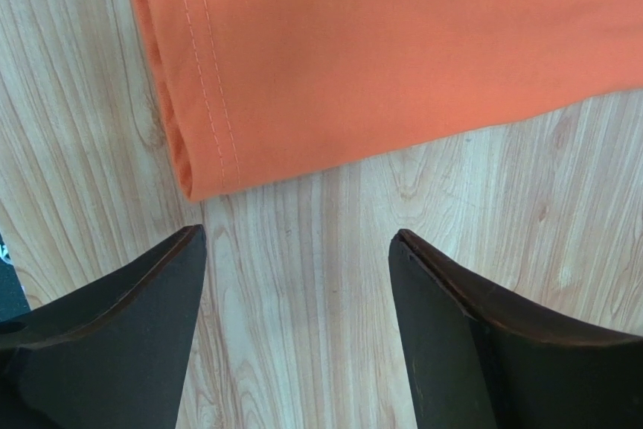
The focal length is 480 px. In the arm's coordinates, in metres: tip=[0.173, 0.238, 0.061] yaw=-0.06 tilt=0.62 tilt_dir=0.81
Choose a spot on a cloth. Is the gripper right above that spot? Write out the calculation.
Cloth: pixel (358, 36)
Spot straight below the gripper: (257, 195)
Offset right in the picture ≈ 0.043 m
Offset up in the picture ≈ 0.055 m
Picture right, in the arm's axes = (cos(yaw), sin(yaw)) = (cos(-0.06), sin(-0.06)) = (0.998, -0.060)
Picture up, in the arm's axes = (-sin(yaw), cos(yaw)) = (0.060, 0.998)
Move = offset right × picture right + offset up × picture up = 0.043 × (0.998, -0.060) + 0.055 × (0.060, 0.998) = (0.046, 0.052) m
Goal = tip + move = (0.173, 0.238) + (0.046, 0.052) = (0.219, 0.290) m
Distance to move = √(0.046² + 0.052²) = 0.069 m
Lined up (within 0.02 m)? 0.069 ≥ 0.02, so no
